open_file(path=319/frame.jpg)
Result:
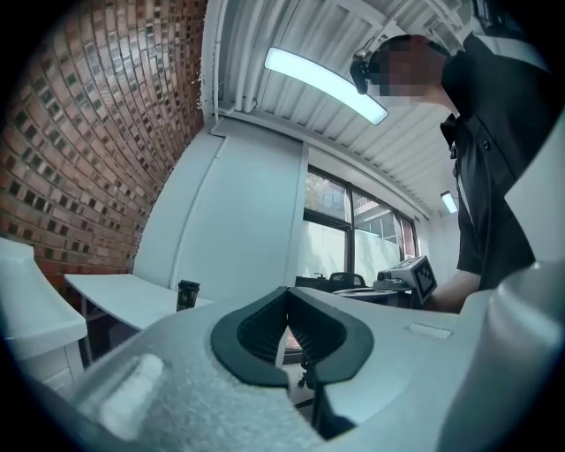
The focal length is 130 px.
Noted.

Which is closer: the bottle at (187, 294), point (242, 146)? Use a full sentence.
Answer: Looking at the bottle at (187, 294) and point (242, 146), what sits nearer the lens is the bottle at (187, 294).
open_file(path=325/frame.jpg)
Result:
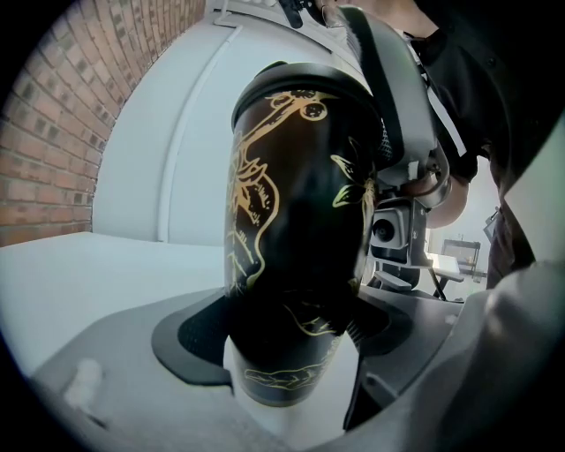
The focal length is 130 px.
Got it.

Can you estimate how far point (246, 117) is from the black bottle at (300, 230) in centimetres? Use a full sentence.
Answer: Measured point to point, the black bottle at (300, 230) and point (246, 117) are 8 centimetres apart.
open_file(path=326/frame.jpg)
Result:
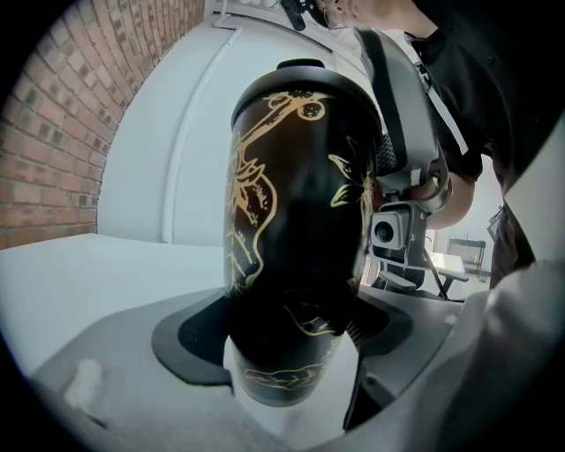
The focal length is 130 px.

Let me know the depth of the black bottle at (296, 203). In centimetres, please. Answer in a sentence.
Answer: The distance from the camera to the black bottle at (296, 203) comes out to 6 centimetres.
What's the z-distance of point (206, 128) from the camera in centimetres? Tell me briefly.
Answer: The distance from the camera to point (206, 128) is 46 centimetres.
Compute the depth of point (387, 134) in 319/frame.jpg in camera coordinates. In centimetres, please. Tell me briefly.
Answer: The scene depth at point (387, 134) in 319/frame.jpg is 141 centimetres.
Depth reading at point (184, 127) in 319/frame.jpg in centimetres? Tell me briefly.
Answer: Point (184, 127) in 319/frame.jpg sits 93 centimetres from the camera.
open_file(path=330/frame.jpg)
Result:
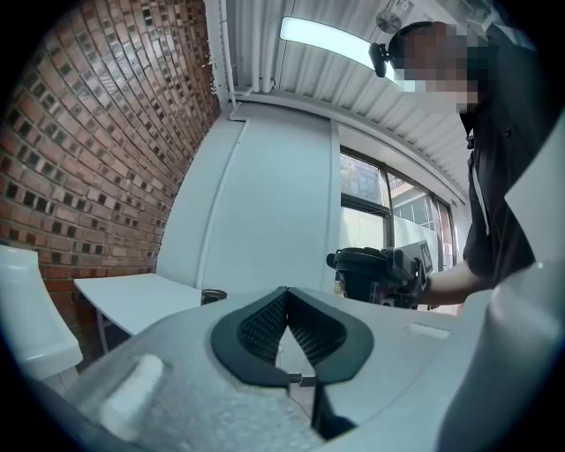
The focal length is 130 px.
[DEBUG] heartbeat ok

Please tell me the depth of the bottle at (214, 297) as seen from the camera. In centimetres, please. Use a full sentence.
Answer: From the lens, the bottle at (214, 297) is about 33 centimetres away.
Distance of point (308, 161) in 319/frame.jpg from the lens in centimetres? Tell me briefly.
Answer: The scene depth at point (308, 161) in 319/frame.jpg is 190 centimetres.
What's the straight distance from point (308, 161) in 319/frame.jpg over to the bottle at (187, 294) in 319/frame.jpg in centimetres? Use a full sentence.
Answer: The distance separating point (308, 161) in 319/frame.jpg and the bottle at (187, 294) in 319/frame.jpg is roughly 206 centimetres.
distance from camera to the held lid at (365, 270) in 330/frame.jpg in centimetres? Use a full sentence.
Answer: The distance from the camera to the held lid at (365, 270) in 330/frame.jpg is 15 centimetres.
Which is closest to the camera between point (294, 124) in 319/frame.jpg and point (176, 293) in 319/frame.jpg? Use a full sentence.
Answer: Of point (294, 124) in 319/frame.jpg and point (176, 293) in 319/frame.jpg, nearest the camera position is point (176, 293) in 319/frame.jpg.
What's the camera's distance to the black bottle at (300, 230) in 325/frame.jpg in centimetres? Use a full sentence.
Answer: The camera is separated from the black bottle at (300, 230) in 325/frame.jpg by 6 centimetres.
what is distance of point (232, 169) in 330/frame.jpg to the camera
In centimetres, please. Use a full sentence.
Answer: Seen from the camera, point (232, 169) in 330/frame.jpg lies at a depth of 103 centimetres.
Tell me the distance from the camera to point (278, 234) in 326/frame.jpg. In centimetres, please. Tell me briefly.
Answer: Point (278, 234) in 326/frame.jpg is at a depth of 6 centimetres.
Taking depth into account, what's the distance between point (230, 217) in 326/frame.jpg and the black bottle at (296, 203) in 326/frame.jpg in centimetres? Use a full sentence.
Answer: The black bottle at (296, 203) in 326/frame.jpg lies at a distance from point (230, 217) in 326/frame.jpg of about 4 centimetres.
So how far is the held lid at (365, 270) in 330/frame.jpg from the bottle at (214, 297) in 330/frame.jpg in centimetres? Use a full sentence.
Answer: The real-world distance between the held lid at (365, 270) in 330/frame.jpg and the bottle at (214, 297) in 330/frame.jpg is approximately 39 centimetres.
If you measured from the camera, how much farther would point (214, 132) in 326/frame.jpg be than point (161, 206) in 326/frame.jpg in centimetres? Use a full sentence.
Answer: Point (214, 132) in 326/frame.jpg is more remote from the camera than point (161, 206) in 326/frame.jpg by 7 centimetres.
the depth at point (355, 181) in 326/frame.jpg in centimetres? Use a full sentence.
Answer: The estimated depth of point (355, 181) in 326/frame.jpg from the camera is 6 centimetres.
